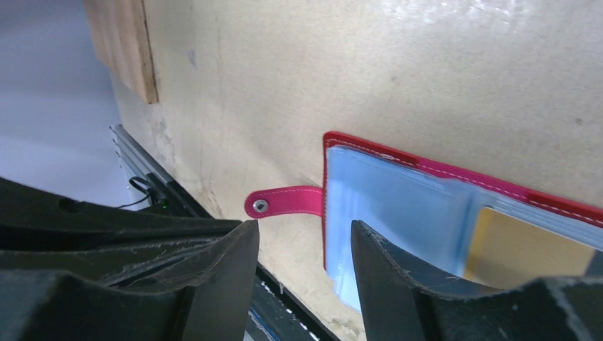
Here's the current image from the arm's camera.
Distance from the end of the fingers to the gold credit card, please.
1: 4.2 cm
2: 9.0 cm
2

